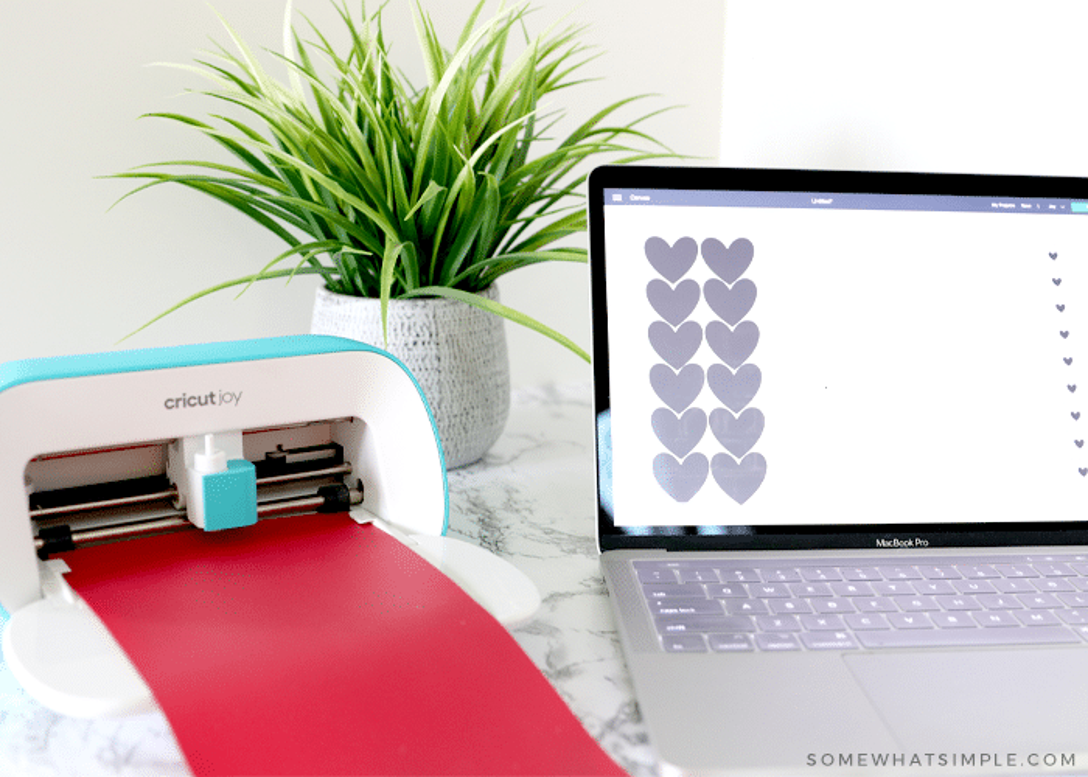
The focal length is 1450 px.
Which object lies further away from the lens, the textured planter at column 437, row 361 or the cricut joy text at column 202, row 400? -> The textured planter
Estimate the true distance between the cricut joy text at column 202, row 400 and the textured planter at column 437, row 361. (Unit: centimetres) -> About 19.0 centimetres
